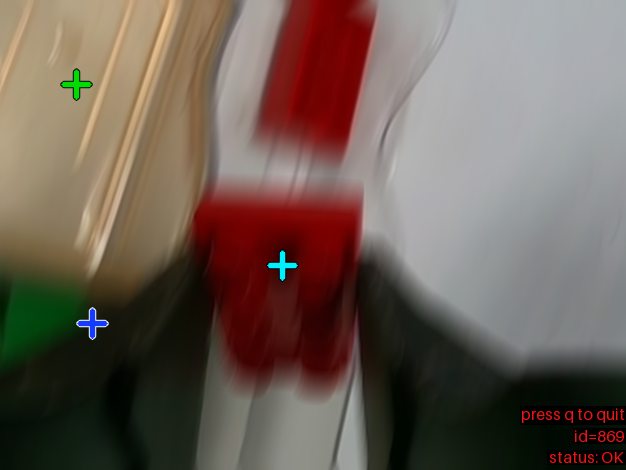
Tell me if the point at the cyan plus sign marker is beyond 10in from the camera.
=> No
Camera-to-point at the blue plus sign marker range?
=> 3.8in
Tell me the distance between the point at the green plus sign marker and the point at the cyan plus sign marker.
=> 5.5in
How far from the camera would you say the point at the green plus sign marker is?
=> 9.0in
